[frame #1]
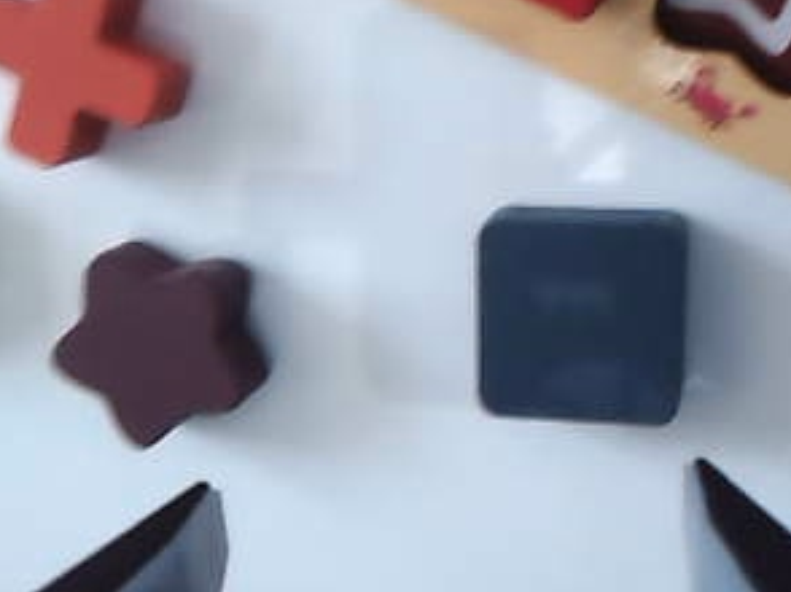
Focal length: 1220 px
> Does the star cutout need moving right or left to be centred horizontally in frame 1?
right
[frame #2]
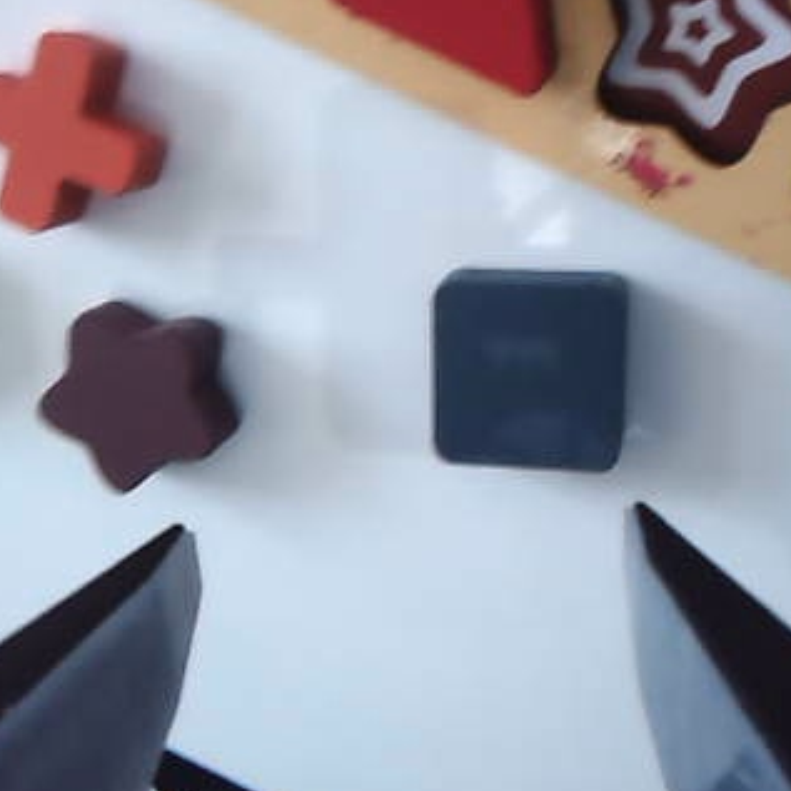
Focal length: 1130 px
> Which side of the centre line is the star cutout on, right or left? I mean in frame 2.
left
